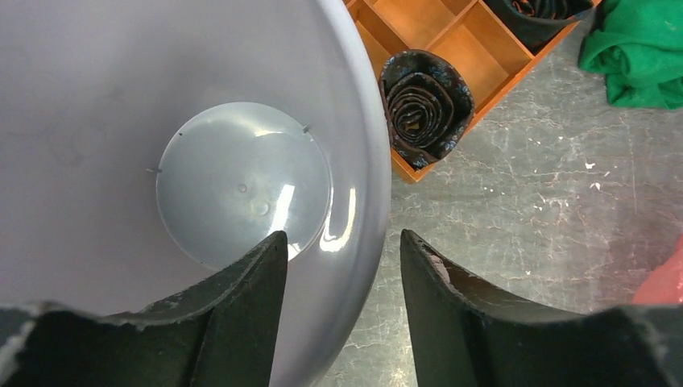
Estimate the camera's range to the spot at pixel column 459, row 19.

34.6 cm

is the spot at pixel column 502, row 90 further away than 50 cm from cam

no

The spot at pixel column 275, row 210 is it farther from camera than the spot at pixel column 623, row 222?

no

